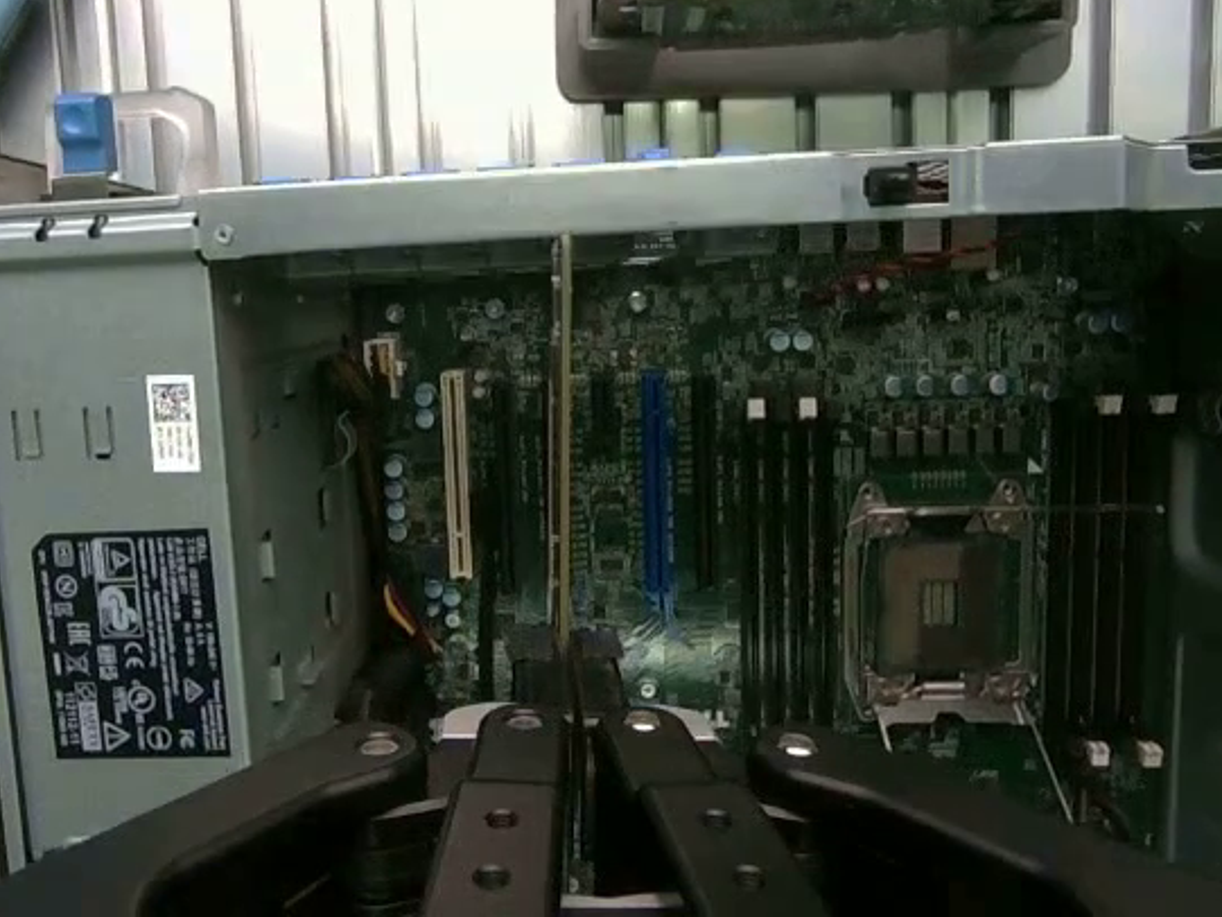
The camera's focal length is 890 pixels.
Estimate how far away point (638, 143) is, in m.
0.377
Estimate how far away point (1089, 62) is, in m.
0.362
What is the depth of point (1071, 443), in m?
0.356
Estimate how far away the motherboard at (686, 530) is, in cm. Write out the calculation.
Real size ≈ 31.9 cm
Opposite edges: (385, 530), (1164, 530)
Size in pixels = 1164 - 385 = 779 px
Depth = focal length * real size / size in pixels = 890 * 31.9 / 779 = 36.4 cm
